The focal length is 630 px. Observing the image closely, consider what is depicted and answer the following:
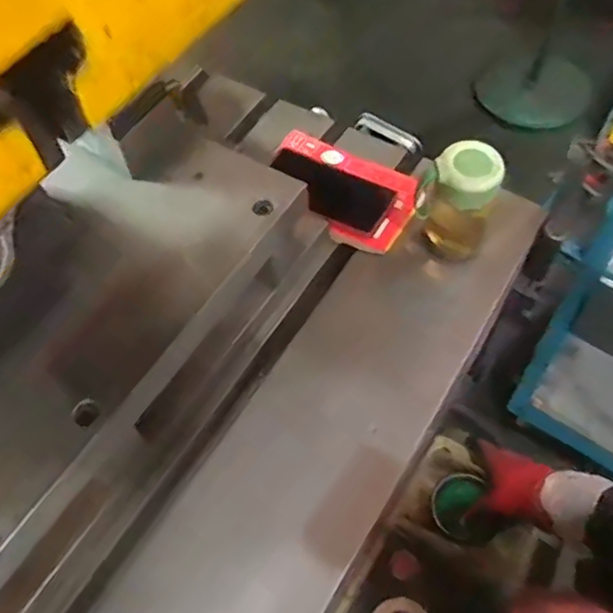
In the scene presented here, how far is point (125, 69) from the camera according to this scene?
217 mm

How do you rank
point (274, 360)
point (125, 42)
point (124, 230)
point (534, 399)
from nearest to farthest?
1. point (125, 42)
2. point (124, 230)
3. point (274, 360)
4. point (534, 399)

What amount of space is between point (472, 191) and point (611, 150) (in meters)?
0.279

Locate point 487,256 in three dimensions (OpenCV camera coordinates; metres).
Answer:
(0.204, -0.057, 0.708)

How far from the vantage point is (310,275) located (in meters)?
0.721

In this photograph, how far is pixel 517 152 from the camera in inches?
90.79

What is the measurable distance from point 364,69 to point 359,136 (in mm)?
1671

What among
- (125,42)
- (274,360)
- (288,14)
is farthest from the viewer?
(288,14)

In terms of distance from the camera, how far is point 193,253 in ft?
2.133

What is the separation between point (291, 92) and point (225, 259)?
1.791 metres

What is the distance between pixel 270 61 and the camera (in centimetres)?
227.0

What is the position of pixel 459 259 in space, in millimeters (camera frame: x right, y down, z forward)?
(174, -54, 712)

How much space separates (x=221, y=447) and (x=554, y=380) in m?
1.160

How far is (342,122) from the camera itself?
231.7cm

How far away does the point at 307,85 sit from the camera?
2.292 metres

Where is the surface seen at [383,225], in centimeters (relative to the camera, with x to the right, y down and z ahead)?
(9.1, -9.6, 73.9)

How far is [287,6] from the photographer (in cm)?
225.8

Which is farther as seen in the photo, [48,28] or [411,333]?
[411,333]

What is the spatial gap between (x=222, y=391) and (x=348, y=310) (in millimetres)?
169

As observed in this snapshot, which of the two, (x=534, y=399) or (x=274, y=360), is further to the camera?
(x=534, y=399)

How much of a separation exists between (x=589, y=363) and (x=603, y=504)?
1.107 metres

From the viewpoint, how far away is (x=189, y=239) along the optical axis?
25.40 inches

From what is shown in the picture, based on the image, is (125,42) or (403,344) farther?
(403,344)
